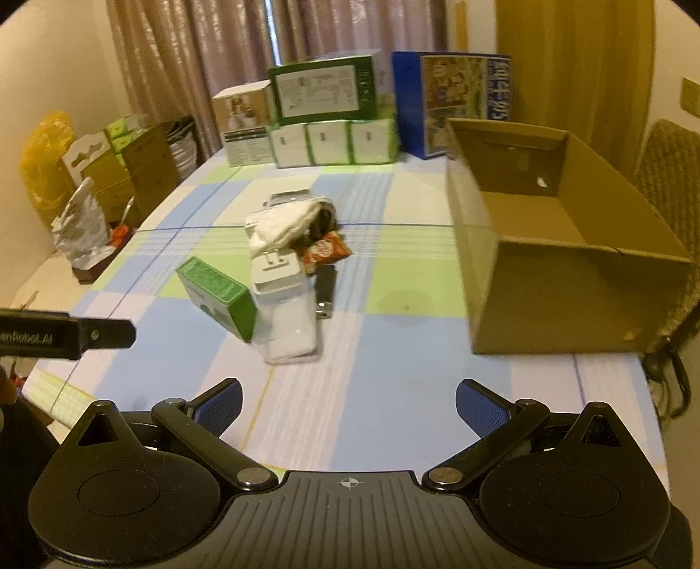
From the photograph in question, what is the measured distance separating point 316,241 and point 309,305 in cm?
9.4

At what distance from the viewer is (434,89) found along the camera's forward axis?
0.516m

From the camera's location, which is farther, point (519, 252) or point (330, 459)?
point (330, 459)

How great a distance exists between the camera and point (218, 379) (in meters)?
0.305

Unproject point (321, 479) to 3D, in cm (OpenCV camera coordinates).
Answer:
(-0.5, 3.4, 5.7)

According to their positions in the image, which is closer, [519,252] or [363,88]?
[519,252]

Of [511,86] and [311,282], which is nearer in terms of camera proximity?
[311,282]

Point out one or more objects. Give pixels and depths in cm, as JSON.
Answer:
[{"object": "red snack packet", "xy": [326, 250], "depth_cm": 41.0}, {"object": "open cardboard box", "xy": [568, 280], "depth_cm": 21.5}]

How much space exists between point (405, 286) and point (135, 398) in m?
0.332

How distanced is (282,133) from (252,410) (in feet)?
1.797

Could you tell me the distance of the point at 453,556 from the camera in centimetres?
3.7

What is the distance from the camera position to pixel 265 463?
241 millimetres

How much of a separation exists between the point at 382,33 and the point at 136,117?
1237mm

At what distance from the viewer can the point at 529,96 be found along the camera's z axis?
62.0 centimetres

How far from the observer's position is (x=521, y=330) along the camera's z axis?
0.262 metres

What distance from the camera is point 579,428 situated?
0.064m

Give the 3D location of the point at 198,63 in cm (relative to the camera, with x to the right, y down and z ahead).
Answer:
(-79.0, -126.5, 124.7)

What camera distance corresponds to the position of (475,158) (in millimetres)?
466
